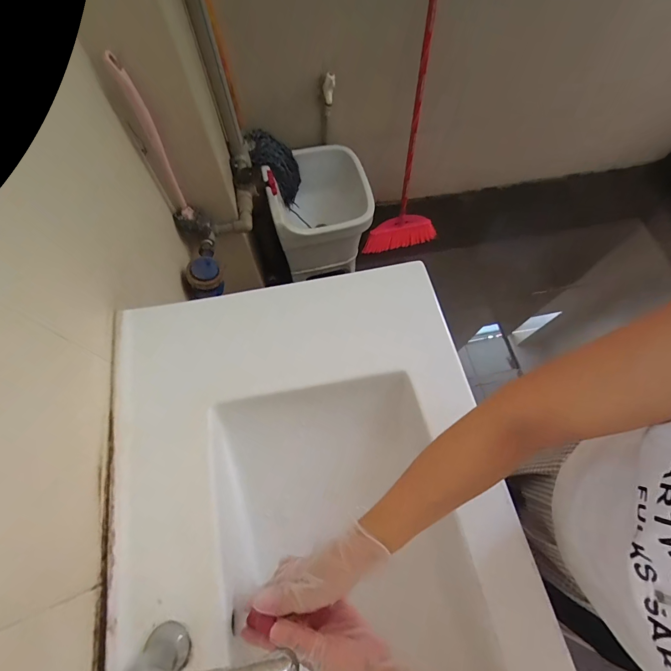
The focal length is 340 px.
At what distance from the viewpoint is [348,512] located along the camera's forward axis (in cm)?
49.1

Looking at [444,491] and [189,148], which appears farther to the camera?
[189,148]

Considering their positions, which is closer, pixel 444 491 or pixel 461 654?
pixel 444 491

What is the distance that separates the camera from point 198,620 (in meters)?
0.362

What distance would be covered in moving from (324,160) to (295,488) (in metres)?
1.068

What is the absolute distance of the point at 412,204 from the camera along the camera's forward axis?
1443 millimetres

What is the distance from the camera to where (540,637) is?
1.235 feet

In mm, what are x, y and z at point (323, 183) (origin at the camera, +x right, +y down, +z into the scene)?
(-44, -556, 1248)

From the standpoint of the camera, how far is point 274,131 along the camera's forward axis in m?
1.370

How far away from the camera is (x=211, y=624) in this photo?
1.187 ft

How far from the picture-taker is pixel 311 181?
1268 millimetres

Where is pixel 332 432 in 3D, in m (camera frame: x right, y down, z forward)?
(-0.004, 0.137, 0.481)

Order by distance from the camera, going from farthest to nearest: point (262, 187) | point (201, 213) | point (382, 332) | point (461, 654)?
point (262, 187)
point (201, 213)
point (382, 332)
point (461, 654)

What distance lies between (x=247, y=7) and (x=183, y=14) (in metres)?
0.581

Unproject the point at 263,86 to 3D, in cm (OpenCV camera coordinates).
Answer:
(-25.8, -88.9, 121.7)

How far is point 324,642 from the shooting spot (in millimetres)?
320

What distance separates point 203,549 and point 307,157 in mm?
1185

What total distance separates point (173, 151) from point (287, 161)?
17.79 inches

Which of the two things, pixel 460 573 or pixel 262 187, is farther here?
pixel 262 187

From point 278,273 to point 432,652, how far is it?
4.094 ft

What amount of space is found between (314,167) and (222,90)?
1.543 feet

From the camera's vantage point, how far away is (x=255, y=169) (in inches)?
40.58

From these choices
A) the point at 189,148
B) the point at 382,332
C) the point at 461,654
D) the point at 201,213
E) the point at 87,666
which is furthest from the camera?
the point at 201,213
